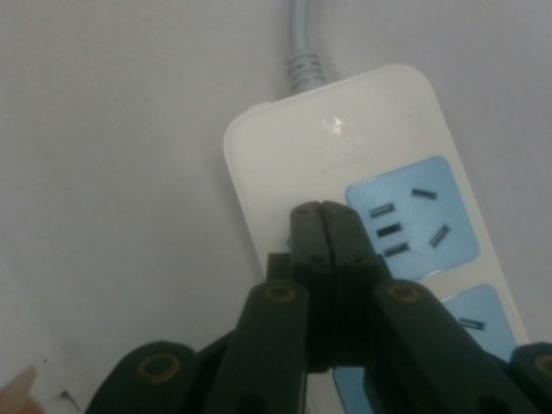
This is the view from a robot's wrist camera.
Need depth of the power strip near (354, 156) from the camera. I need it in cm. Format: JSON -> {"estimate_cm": 11.6}
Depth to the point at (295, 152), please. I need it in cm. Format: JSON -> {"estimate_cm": 11.7}
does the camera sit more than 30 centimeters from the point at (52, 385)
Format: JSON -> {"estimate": false}
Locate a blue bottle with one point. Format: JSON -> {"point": null}
